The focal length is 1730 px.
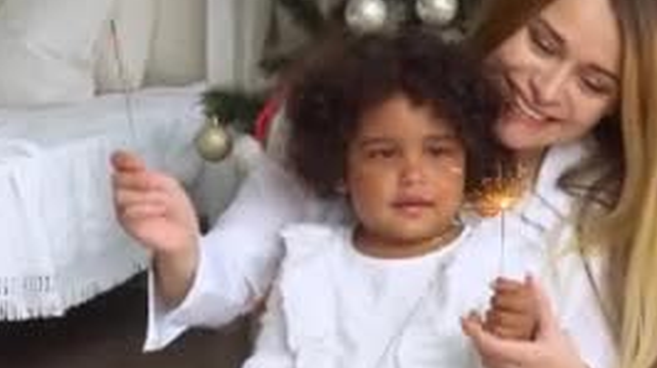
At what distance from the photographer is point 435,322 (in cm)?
136

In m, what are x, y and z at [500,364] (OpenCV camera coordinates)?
(0.12, 0.13, 1.24)

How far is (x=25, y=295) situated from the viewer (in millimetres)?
2301

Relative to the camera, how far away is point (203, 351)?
8.92 ft

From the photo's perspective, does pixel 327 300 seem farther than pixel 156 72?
No

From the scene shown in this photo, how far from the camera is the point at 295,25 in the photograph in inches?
111

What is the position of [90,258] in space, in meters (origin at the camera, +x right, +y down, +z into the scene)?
(-0.34, 0.11, 2.47)

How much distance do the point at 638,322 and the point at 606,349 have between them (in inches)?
1.4

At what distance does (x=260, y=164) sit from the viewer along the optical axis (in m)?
1.59

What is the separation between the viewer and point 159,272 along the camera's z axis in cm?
144

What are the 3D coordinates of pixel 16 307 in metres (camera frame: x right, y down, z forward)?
(-0.41, 0.16, 2.28)

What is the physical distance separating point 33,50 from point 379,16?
31.5 inches

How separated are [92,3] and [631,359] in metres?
1.56

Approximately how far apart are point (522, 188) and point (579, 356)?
22 cm

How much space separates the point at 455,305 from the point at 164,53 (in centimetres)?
166

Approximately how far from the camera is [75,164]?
7.99 feet

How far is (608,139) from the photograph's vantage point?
1.50 meters

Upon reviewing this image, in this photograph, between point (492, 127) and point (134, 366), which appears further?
point (134, 366)

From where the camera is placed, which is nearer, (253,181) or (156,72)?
(253,181)

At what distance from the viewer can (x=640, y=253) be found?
141 cm

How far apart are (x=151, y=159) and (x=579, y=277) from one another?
1.32m
